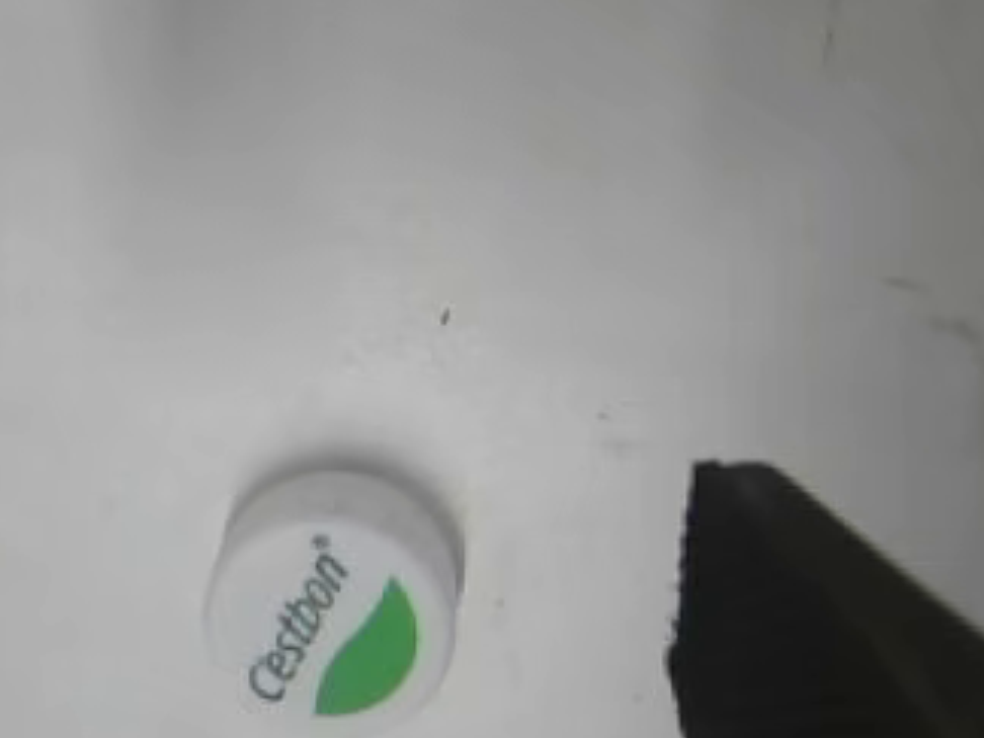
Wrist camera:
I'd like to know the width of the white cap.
3.0 centimetres.

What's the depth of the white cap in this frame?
18.5 centimetres.

